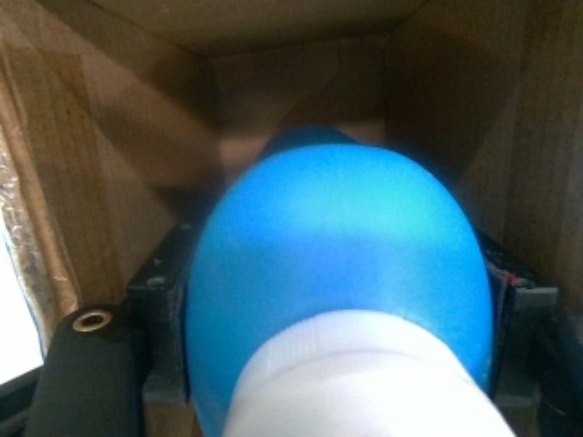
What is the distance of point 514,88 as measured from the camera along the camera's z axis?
0.289ft

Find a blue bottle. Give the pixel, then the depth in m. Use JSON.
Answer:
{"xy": [334, 264], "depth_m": 0.064}

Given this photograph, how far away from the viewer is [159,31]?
0.405ft

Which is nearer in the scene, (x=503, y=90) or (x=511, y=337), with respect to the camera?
(x=511, y=337)

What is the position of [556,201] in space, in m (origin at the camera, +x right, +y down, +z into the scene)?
(0.051, -0.003, 0.077)

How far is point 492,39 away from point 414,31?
0.213 ft

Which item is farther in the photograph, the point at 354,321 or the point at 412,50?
the point at 412,50

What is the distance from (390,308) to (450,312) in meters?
0.011

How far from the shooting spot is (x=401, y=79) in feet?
0.571

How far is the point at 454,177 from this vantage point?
0.109 meters

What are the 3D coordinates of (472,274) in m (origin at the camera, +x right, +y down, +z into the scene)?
(0.032, 0.010, 0.070)

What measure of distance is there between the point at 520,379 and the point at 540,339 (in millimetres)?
11

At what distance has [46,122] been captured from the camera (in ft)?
0.223

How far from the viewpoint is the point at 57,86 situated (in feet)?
0.236

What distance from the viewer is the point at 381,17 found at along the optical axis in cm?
15.6

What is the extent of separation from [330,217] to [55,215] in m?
0.048

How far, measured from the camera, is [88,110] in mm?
83

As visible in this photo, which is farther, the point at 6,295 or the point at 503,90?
the point at 6,295
